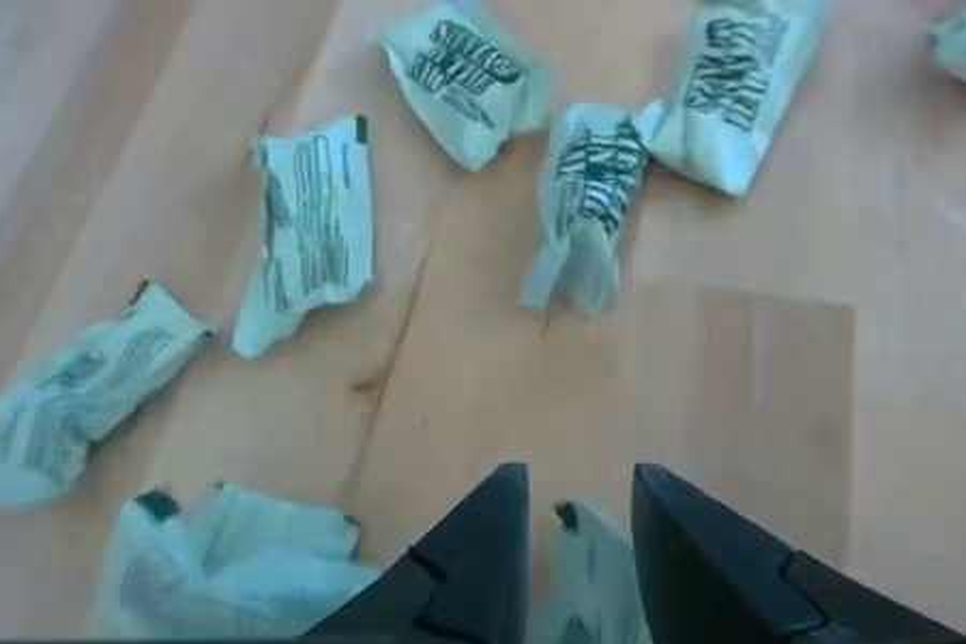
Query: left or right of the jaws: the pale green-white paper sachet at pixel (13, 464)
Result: left
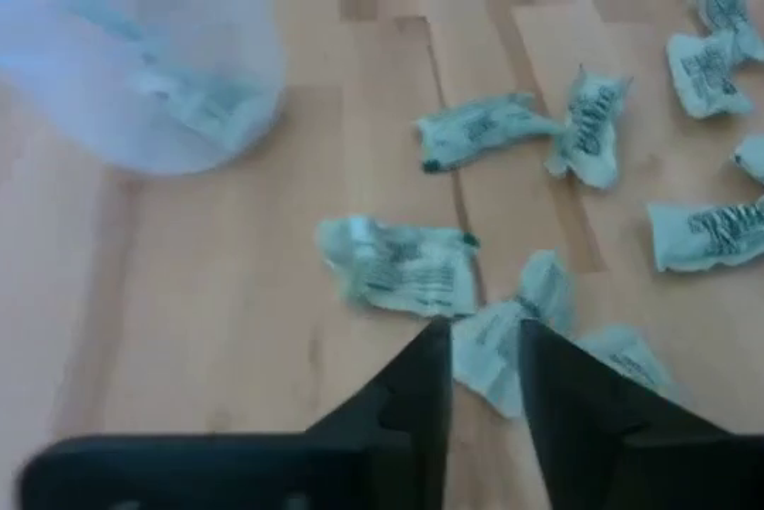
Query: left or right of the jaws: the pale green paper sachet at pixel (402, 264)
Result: left
